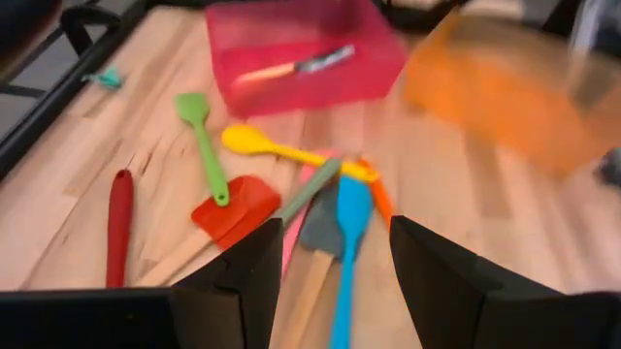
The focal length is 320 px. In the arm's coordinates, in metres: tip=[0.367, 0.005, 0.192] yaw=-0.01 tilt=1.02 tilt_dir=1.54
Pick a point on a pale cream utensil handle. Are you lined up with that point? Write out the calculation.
Pale cream utensil handle: at (322, 258)
Going straight down, the gripper lands at: (318, 348)
Gap right in the image ≈ 0.004 m
Gap up in the image ≈ 0.080 m
Image right, in the arm's axes = (cos(yaw), sin(yaw)) = (cos(-0.01), sin(-0.01)) = (1.000, -0.010)
Image up, in the arm's axes = (-sin(yaw), cos(yaw)) = (0.010, 1.000)
Move = gap right * image right + gap up * image up = 0.004 * (1.000, -0.010) + 0.080 * (0.010, 1.000) = (0.005, 0.080) m
Goal = tip + move = (0.367, 0.005) + (0.005, 0.080) = (0.372, 0.085) m
Distance to move = sqrt(0.005^2 + 0.080^2) = 0.080 m
Lined up (within 0.02 m)? 0.080 >= 0.02, so no
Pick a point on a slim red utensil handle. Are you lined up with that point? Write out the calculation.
Slim red utensil handle: at (121, 192)
Going straight down, the gripper lands at: (318, 348)
Gap right in the image ≈ -0.208 m
Gap up in the image ≈ 0.140 m
Image right, in the arm's axes = (cos(yaw), sin(yaw)) = (cos(-0.01), sin(-0.01)) = (1.000, -0.010)
Image up, in the arm's axes = (-sin(yaw), cos(yaw)) = (0.010, 1.000)
Move = gap right * image right + gap up * image up = -0.208 * (1.000, -0.010) + 0.140 * (0.010, 1.000) = (-0.207, 0.142) m
Goal = tip + move = (0.367, 0.005) + (-0.207, 0.142) = (0.160, 0.147) m
Distance to move = sqrt((-0.207)^2 + 0.142^2) = 0.251 m
Lined up (within 0.02 m)? 0.251 >= 0.02, so no
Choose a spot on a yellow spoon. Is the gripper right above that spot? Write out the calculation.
Yellow spoon: at (245, 140)
Going straight down, the gripper lands at: (318, 348)
Gap right in the image ≈ -0.091 m
Gap up in the image ≈ 0.229 m
Image right, in the arm's axes = (cos(yaw), sin(yaw)) = (cos(-0.01), sin(-0.01)) = (1.000, -0.010)
Image up, in the arm's axes = (-sin(yaw), cos(yaw)) = (0.010, 1.000)
Move = gap right * image right + gap up * image up = -0.091 * (1.000, -0.010) + 0.229 * (0.010, 1.000) = (-0.089, 0.230) m
Goal = tip + move = (0.367, 0.005) + (-0.089, 0.230) = (0.278, 0.235) m
Distance to move = sqrt((-0.089)^2 + 0.230^2) = 0.247 m
Lined up (within 0.02 m)? 0.247 >= 0.02, so no
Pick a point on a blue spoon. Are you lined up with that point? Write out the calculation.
Blue spoon: at (354, 200)
Going straight down, the gripper lands at: (318, 348)
Gap right in the image ≈ 0.040 m
Gap up in the image ≈ 0.141 m
Image right, in the arm's axes = (cos(yaw), sin(yaw)) = (cos(-0.01), sin(-0.01)) = (1.000, -0.010)
Image up, in the arm's axes = (-sin(yaw), cos(yaw)) = (0.010, 1.000)
Move = gap right * image right + gap up * image up = 0.040 * (1.000, -0.010) + 0.141 * (0.010, 1.000) = (0.041, 0.141) m
Goal = tip + move = (0.367, 0.005) + (0.041, 0.141) = (0.408, 0.146) m
Distance to move = sqrt(0.041^2 + 0.141^2) = 0.147 m
Lined up (within 0.02 m)? 0.147 >= 0.02, so no
